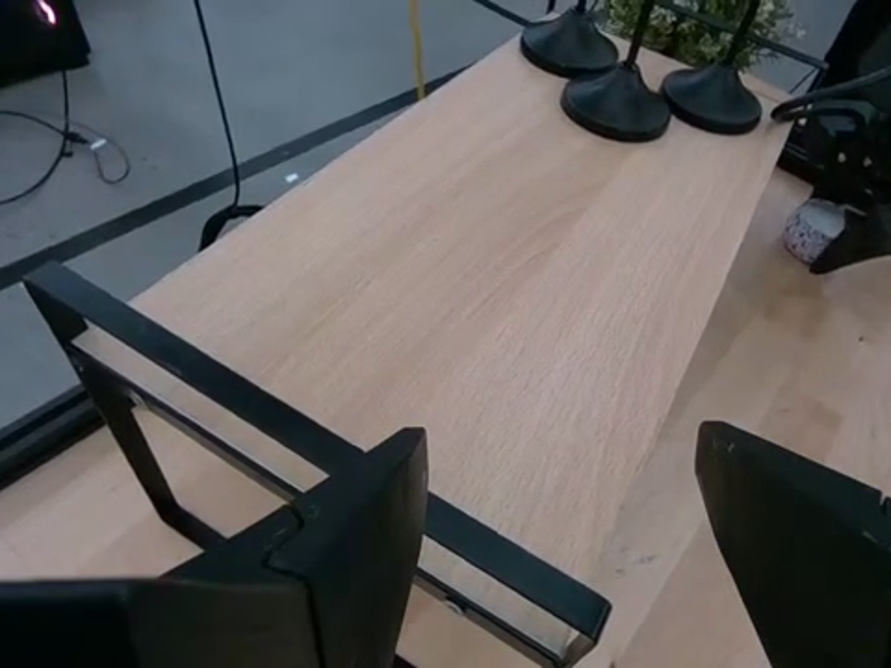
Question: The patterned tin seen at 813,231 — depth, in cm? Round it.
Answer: Approx. 53 cm

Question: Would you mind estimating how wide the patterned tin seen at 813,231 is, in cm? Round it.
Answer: Approx. 6 cm

